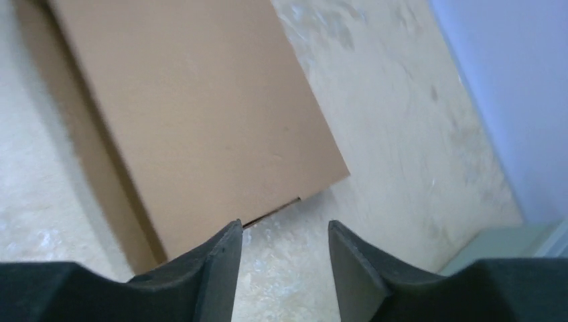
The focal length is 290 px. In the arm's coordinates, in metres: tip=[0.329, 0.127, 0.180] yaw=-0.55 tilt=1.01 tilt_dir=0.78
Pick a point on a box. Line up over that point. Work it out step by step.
Box: at (214, 145)
Where the gripper would land: (229, 212)
Error right in the image ≈ -0.025 m
Error up in the image ≈ 0.056 m
Image right, in the arm's axes = (cos(yaw), sin(yaw)) = (cos(-0.55), sin(-0.55)) = (0.853, -0.523)
Image up, in the arm's axes = (-sin(yaw), cos(yaw)) = (0.523, 0.853)
Move = error right × image right + error up × image up = -0.025 × (0.853, -0.523) + 0.056 × (0.523, 0.853) = (0.008, 0.061) m
Goal = tip + move = (0.329, 0.127) + (0.008, 0.061) = (0.337, 0.188) m
Distance to move = √(0.008² + 0.061²) = 0.062 m
Lined up before moving (within 0.02 m)? 0.062 ≥ 0.02, so no
